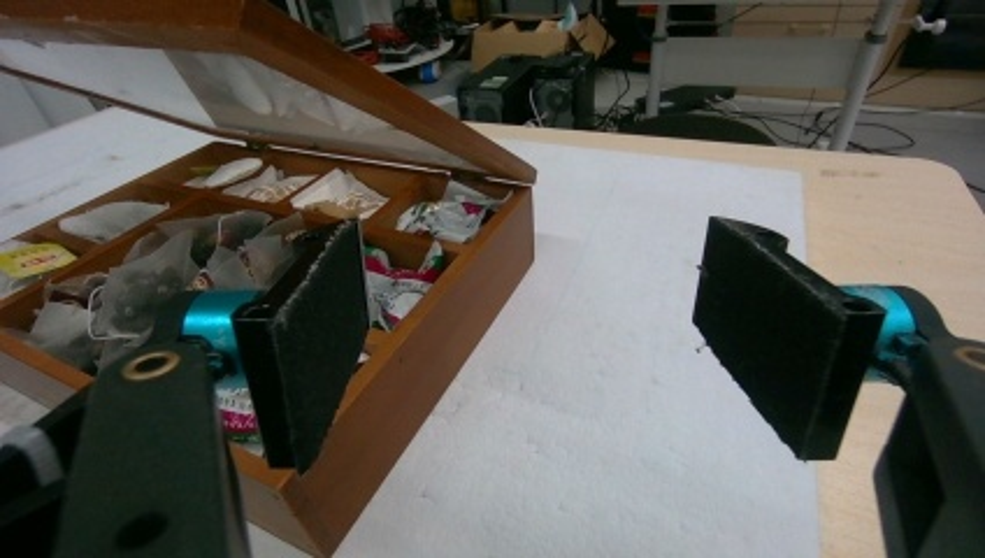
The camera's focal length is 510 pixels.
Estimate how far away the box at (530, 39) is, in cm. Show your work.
Real span ~ 70.1 cm
Edges: (472, 46), (605, 30)
Apparent span = sqrt((605 - 472)**2 + (46 - 30)**2) = 134 px
Distance = focal length * real span / apparent span = 510 * 70.1 / 134 = 266.8 cm
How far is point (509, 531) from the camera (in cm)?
18.1
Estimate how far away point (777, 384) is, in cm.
8.4
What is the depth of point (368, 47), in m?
2.89
